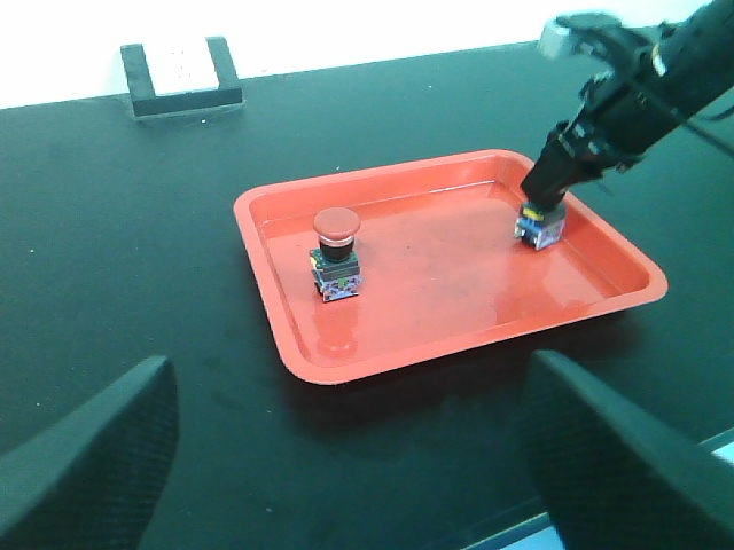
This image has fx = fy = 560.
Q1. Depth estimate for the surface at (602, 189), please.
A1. approx. 645 millimeters

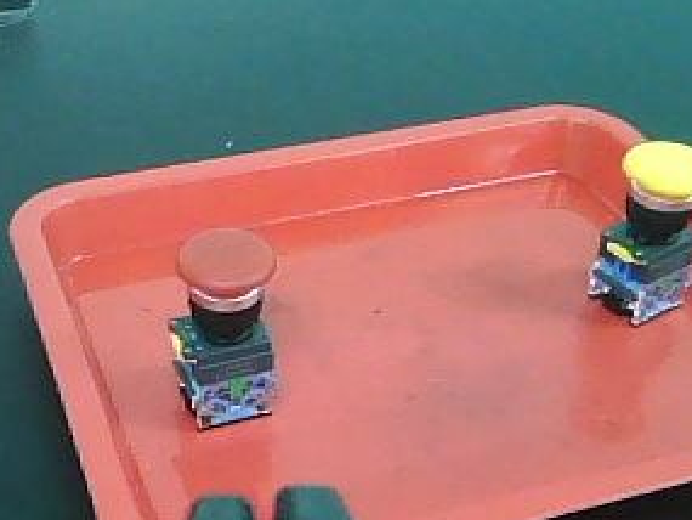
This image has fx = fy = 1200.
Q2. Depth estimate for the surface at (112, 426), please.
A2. approx. 480 millimeters

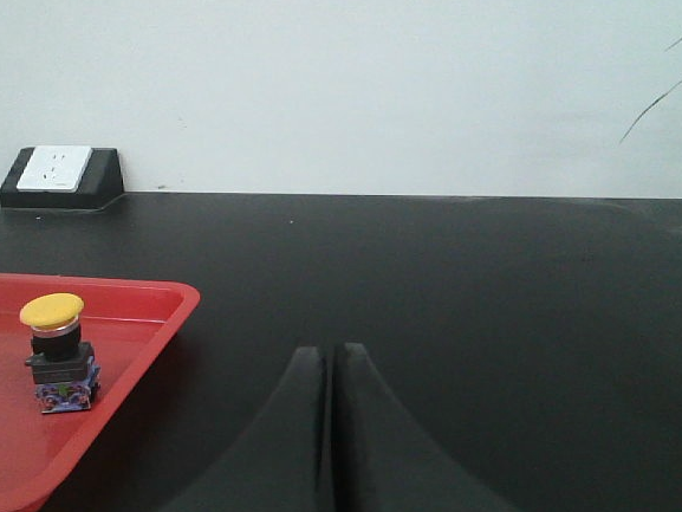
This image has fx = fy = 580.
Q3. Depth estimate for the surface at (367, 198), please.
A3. approx. 855 millimeters

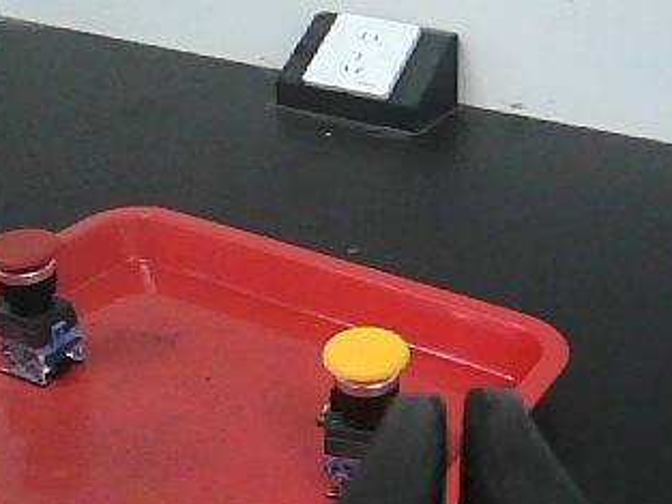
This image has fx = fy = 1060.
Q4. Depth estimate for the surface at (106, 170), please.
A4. approx. 855 millimeters

